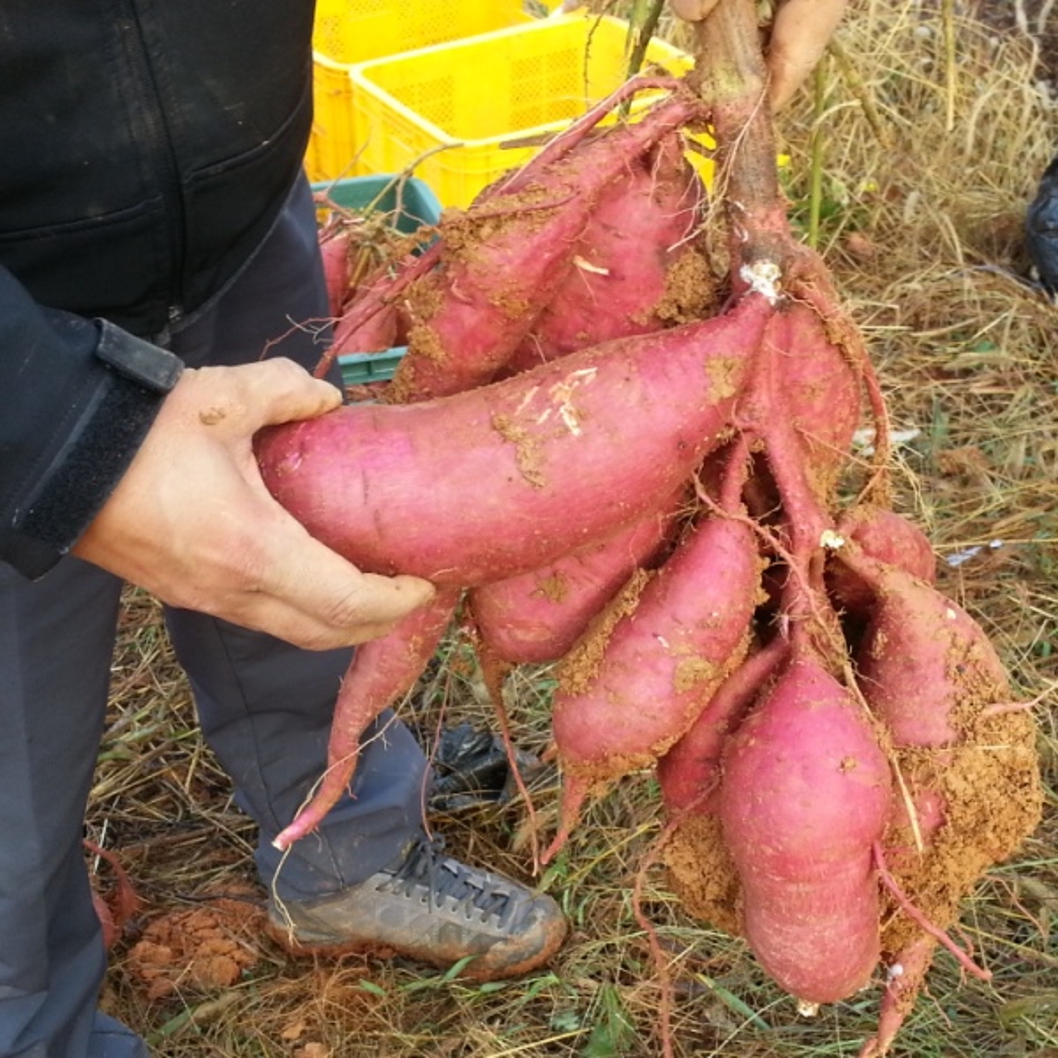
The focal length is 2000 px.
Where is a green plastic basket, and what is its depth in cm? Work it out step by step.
Pixel: (406, 221)
Edges: (369, 381), (388, 175)
Size in the image = √((388 - 369)² + (381 - 175)²) = 207 px
Physical size ≈ 21.8 cm
Depth = focal length · physical size / size in the image = 2000 · 21.8 / 207 = 210.6 cm
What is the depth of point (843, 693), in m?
1.189
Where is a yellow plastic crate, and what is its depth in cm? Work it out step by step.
Pixel: (487, 99)
Edges: (357, 141), (663, 43)
Size in the image = √((663 - 357)² + (141 - 43)²) = 321 px
Physical size ≈ 37.0 cm
Depth = focal length · physical size / size in the image = 2000 · 37.0 / 321 = 230.5 cm
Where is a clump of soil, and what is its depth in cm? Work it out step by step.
Pixel: (198, 947)
Edges: (131, 976), (263, 919)
Size in the image = √((263 - 131)² + (976 - 919)²) = 144 px
Physical size ≈ 11.6 cm
Depth = focal length · physical size / size in the image = 2000 · 11.6 / 144 = 161.1 cm
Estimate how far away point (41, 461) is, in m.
1.073
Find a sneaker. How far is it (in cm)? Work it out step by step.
Pixel: (427, 919)
Edges: (268, 912), (565, 923)
Size in the image = √((565 - 268)² + (923 - 912)²) = 297 px
Physical size ≈ 23.5 cm
Depth = focal length · physical size / size in the image = 2000 · 23.5 / 297 = 158.2 cm
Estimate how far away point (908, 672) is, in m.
1.219
